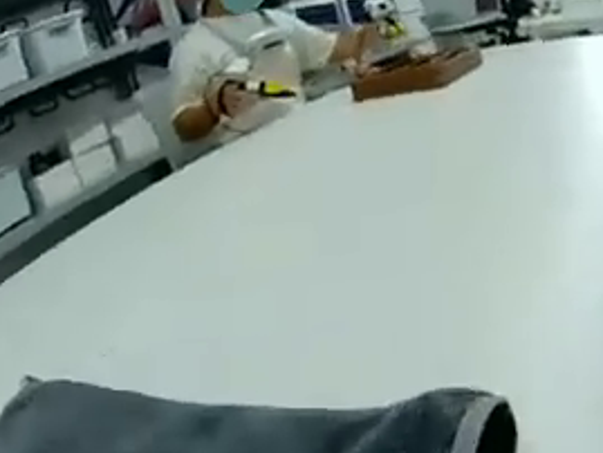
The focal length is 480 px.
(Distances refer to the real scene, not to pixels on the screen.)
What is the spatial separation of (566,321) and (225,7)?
141.1 centimetres

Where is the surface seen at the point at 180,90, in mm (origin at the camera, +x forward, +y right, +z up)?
(1366, -366, 413)

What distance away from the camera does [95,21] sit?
255.5 centimetres

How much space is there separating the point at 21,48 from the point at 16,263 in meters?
1.072

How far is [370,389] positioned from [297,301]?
120 millimetres

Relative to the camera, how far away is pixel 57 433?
0.770 feet

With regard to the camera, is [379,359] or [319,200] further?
[319,200]

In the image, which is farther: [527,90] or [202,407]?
[527,90]

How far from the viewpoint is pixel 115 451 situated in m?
0.206

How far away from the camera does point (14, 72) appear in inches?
65.69

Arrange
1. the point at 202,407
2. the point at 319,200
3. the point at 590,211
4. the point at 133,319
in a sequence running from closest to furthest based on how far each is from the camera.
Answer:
the point at 202,407, the point at 590,211, the point at 133,319, the point at 319,200

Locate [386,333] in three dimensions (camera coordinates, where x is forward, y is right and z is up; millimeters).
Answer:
(271, 50, -62)

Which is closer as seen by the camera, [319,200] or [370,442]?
[370,442]

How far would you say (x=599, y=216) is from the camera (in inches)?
11.95

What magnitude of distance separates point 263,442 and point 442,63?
1.009 metres

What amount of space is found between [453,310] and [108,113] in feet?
9.275

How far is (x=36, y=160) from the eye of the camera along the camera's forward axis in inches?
91.98

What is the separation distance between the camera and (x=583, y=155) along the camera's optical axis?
418mm

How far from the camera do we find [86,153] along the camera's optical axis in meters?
2.235

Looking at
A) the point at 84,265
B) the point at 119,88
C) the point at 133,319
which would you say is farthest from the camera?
the point at 119,88

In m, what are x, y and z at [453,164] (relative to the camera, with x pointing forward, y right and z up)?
(0.504, 0.166, 0.071)

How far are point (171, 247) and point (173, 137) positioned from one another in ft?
3.468

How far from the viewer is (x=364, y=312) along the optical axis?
0.299 m
